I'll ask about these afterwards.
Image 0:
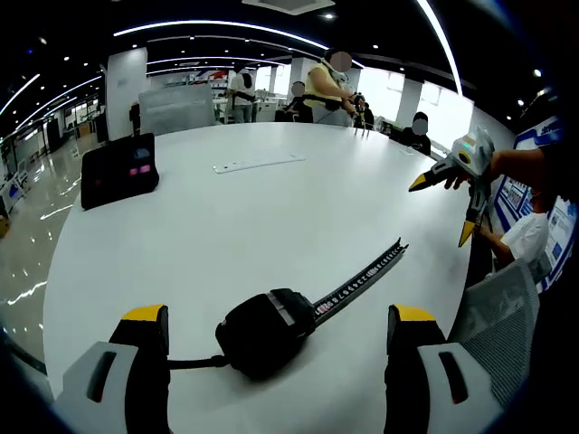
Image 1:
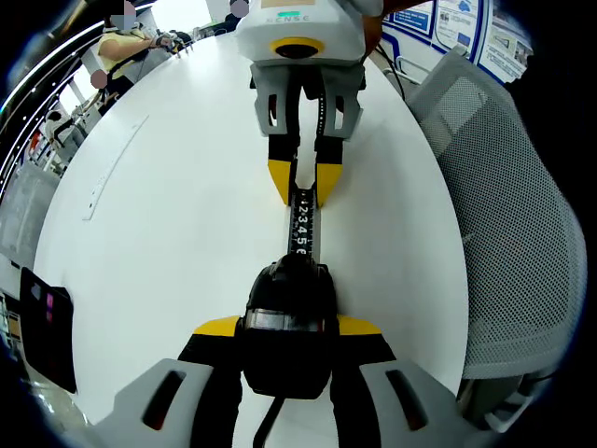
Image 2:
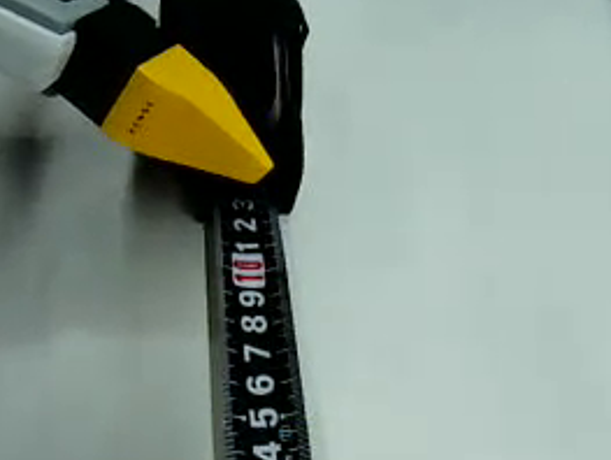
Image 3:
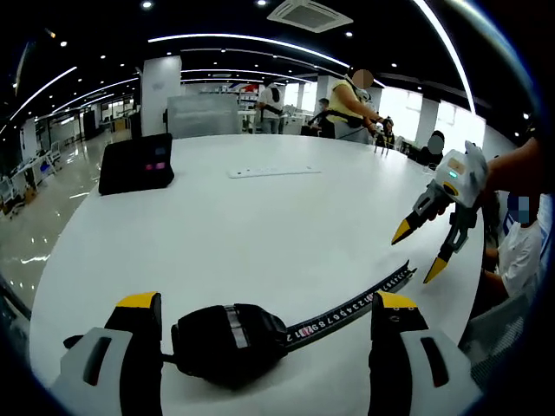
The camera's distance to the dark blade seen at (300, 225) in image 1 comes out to 18 cm.
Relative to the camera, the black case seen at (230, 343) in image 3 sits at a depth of 8 cm.
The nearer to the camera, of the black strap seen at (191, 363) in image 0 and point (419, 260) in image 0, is the black strap seen at (191, 363) in image 0.
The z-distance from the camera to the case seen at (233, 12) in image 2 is 15 cm.
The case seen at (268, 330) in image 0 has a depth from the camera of 11 cm.
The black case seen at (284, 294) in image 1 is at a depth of 8 cm.
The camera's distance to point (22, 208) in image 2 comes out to 20 cm.
